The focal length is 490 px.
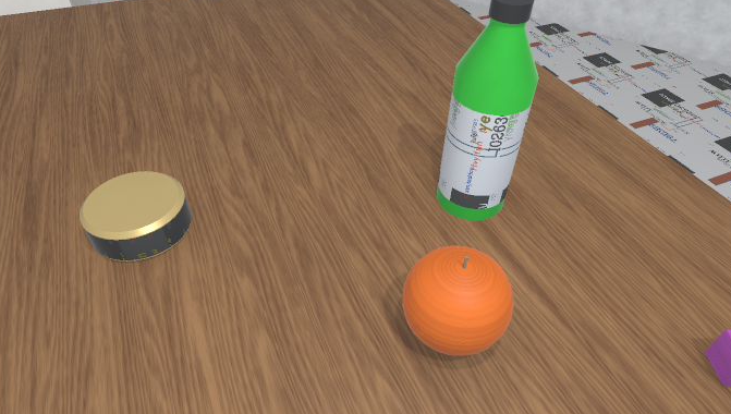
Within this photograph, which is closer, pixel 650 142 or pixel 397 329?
pixel 397 329

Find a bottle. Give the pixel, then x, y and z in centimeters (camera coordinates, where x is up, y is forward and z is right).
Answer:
(488,111), at (7.4, 38.2, 9.6)

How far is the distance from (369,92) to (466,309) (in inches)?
15.14

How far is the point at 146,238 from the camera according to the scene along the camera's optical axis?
40.5 cm

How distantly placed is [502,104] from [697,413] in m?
0.254

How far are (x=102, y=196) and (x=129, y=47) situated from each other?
371mm

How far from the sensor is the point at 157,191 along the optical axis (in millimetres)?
434

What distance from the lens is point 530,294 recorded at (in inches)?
15.76

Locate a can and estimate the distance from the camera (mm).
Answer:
(136, 216), 411 mm

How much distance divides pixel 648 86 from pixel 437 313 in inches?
87.00

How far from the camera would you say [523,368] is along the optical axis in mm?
352

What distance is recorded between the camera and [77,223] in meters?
0.452

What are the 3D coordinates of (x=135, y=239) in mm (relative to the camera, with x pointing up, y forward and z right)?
(-26, 401, -186)

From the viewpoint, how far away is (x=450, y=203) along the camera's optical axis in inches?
18.13

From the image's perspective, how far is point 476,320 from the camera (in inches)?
12.37

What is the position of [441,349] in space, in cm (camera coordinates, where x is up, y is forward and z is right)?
(-9.6, 33.1, 5.2)

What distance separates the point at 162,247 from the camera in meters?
0.421
